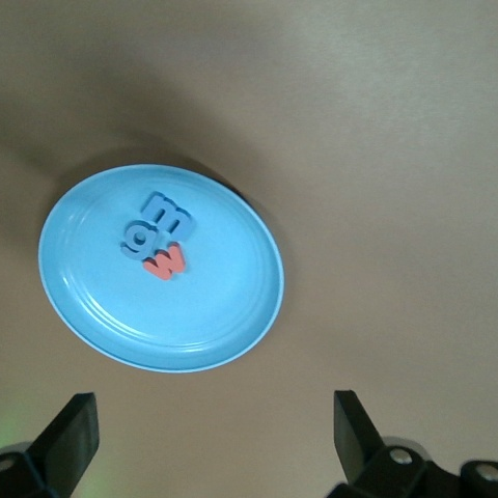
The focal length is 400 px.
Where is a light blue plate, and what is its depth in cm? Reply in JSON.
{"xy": [191, 322], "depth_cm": 36.3}
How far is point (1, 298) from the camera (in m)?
0.369
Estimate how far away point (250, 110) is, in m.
0.280
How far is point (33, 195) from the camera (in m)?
0.318
